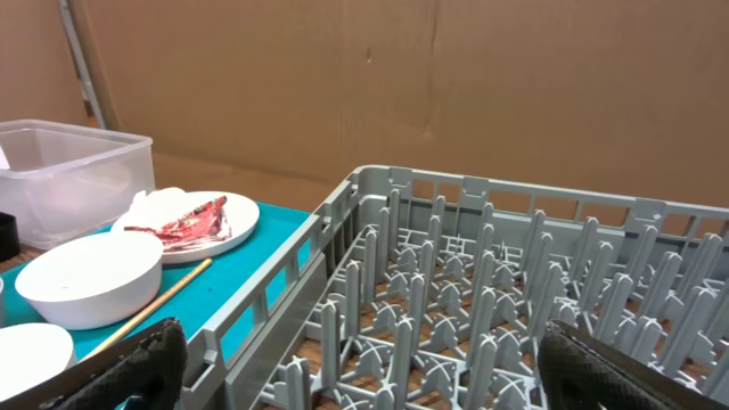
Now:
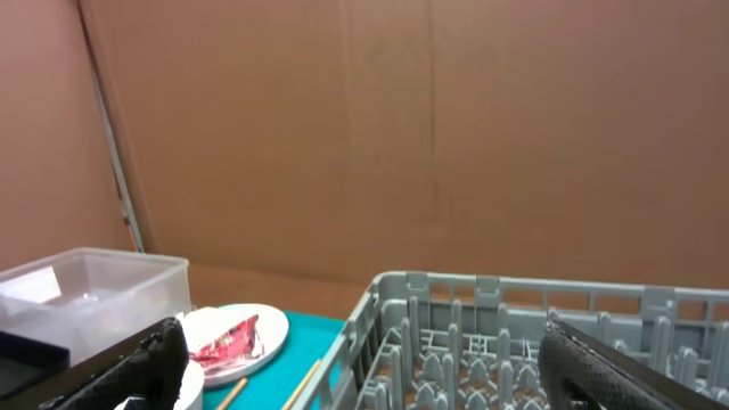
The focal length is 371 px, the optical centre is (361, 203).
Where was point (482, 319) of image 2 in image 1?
[463, 221]
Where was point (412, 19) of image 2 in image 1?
out of view
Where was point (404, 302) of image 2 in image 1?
[384, 197]
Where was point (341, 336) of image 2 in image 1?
[314, 215]
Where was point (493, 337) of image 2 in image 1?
[472, 240]
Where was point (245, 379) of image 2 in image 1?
[210, 260]
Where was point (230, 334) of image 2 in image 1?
[195, 214]
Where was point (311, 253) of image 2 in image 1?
[289, 149]
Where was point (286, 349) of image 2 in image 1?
[255, 236]
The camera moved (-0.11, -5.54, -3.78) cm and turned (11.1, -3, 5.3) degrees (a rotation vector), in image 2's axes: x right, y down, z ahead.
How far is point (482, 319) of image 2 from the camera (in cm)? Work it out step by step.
In image 1: (463, 221)
Lens distortion: small
Corrected for the turn = (463, 221) rotated by (-11.1, 3, -5.3) degrees = (492, 284)
Parallax in y = 284 − 319 = -35 px
Pixels from centre = 284 − 203 = 81 px
Depth = (focal length × move down − pixels from centre × move ahead) / parallax = (371 × (-5.54) − 81 × (-3.78)) / (-35) = (-2055.34 − (-306.18)) / (-35) = -1749.16 / (-35) = 50.0 cm
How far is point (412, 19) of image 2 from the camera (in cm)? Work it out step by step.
In image 1: out of view, so can't triangulate
Estimated depth ≈ 56.4 cm
